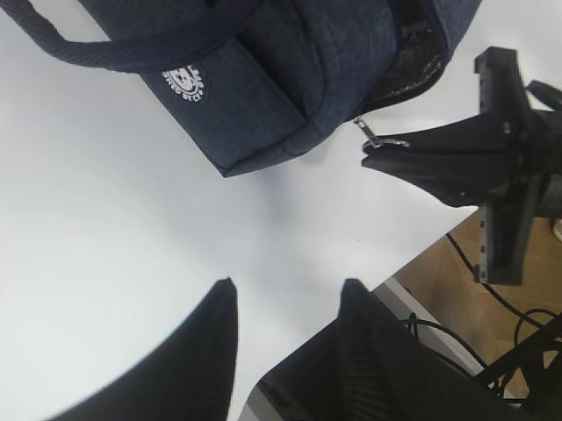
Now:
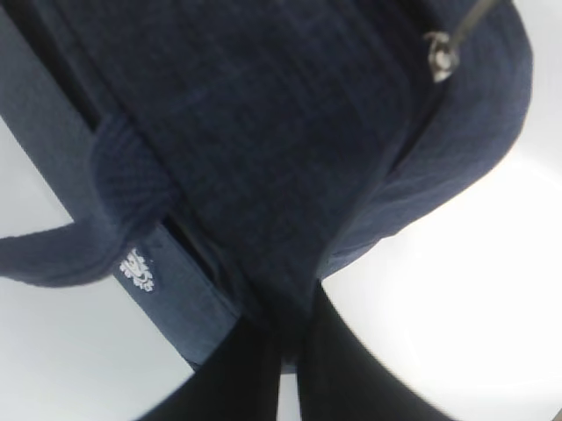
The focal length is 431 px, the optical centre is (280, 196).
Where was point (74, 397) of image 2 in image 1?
[94, 153]
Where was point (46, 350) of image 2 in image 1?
[72, 114]
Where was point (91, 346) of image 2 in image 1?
[107, 118]
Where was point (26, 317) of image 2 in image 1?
[56, 87]
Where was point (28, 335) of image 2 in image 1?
[58, 101]
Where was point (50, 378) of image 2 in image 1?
[76, 136]
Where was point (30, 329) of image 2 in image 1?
[59, 96]
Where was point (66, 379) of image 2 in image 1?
[88, 138]
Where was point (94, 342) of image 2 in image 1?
[109, 115]
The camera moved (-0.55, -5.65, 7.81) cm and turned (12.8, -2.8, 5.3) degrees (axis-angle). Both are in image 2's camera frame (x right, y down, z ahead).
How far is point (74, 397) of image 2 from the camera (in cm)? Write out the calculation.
In image 1: (94, 153)
Lens distortion: small
Corrected for the turn = (94, 153) rotated by (-12.8, 2.8, -5.3) degrees = (119, 266)
Parallax in y = 266 − 397 = -131 px
Pixels from centre = 266 − 196 = 70 px
Depth = (focal length × move down − pixels from centre × move ahead) ÷ parallax = (431 × (-5.65) − 70 × 7.81) ÷ (-131) = (-2435.15 − 546.7) ÷ (-131) = -2981.85 ÷ (-131) = 22.8 cm
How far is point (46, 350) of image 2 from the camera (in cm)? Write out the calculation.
In image 1: (72, 114)
Lens distortion: small
Corrected for the turn = (72, 114) rotated by (-12.8, 2.8, -5.3) degrees = (98, 230)
Parallax in y = 230 − 350 = -120 px
Pixels from centre = 230 − 196 = 34 px
Depth = (focal length × move down − pixels from centre × move ahead) ÷ parallax = (431 × (-5.65) − 34 × 7.81) ÷ (-120) = (-2435.15 − 265.54) ÷ (-120) = -2700.69 ÷ (-120) = 22.5 cm
